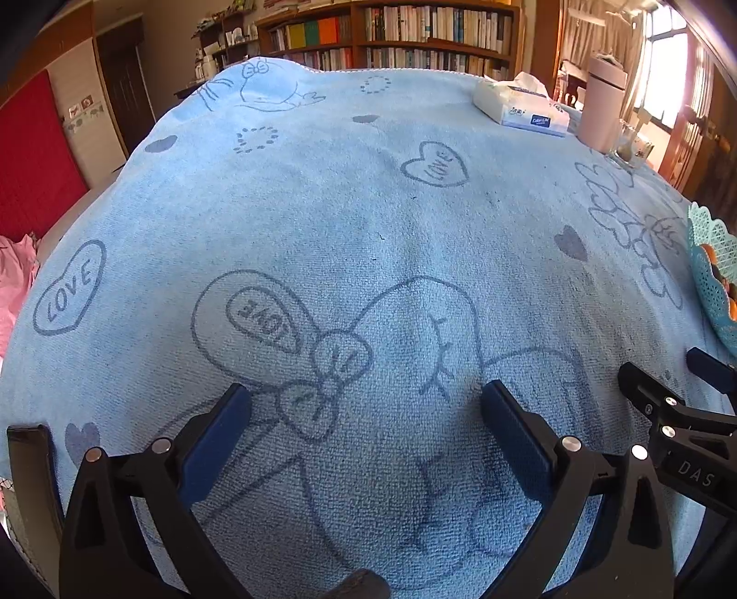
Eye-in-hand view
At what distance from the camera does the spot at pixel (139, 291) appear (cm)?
13.5
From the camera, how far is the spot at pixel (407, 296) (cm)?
14.0
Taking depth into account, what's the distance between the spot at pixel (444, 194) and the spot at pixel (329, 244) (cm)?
9.5
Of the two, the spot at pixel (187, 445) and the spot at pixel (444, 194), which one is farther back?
spot at pixel (444, 194)
